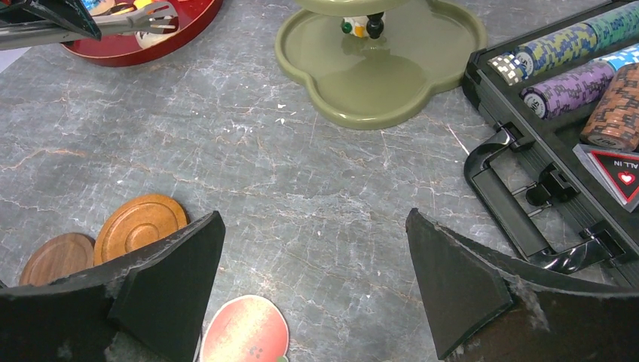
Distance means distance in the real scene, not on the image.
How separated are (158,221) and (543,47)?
0.451 metres

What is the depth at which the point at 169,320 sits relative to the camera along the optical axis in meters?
0.096

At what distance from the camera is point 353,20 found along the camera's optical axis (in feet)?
1.442

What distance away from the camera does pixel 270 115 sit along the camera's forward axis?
0.425 meters

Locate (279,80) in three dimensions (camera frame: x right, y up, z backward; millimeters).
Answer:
(-53, 141, -451)

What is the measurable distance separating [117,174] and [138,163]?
0.030 m

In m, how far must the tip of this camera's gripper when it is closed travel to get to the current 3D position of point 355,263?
0.190

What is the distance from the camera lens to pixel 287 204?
14.31 inches

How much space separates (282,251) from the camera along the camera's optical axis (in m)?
0.340

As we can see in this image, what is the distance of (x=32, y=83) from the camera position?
52.9 cm

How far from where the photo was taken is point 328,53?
1.492 feet

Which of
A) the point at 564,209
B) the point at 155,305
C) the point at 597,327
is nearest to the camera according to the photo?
the point at 597,327

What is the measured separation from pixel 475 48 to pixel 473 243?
39.3cm

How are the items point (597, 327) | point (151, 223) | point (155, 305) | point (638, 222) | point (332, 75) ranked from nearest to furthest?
point (597, 327) < point (155, 305) < point (638, 222) < point (151, 223) < point (332, 75)

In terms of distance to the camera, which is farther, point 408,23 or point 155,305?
point 408,23

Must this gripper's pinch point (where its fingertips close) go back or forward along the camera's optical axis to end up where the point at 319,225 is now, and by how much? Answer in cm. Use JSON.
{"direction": "forward", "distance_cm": 19.7}

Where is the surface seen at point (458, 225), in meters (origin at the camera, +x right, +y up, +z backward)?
(0.141, -0.044, -0.326)

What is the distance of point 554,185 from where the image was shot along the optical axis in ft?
0.936

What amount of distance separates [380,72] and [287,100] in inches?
5.04

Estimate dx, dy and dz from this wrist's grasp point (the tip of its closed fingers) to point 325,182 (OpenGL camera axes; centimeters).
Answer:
(1.1, 1.6, -22.0)

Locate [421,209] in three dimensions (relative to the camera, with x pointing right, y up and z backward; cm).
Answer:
(10.8, -2.8, -33.9)

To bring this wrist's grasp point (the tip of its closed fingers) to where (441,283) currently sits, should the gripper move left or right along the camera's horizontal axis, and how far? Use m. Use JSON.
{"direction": "right", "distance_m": 0.043}

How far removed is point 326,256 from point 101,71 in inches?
18.71

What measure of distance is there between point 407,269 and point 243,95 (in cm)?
30.8

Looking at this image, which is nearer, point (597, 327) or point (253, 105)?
point (597, 327)

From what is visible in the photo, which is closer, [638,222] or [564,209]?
[638,222]

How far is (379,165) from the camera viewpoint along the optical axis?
369 mm
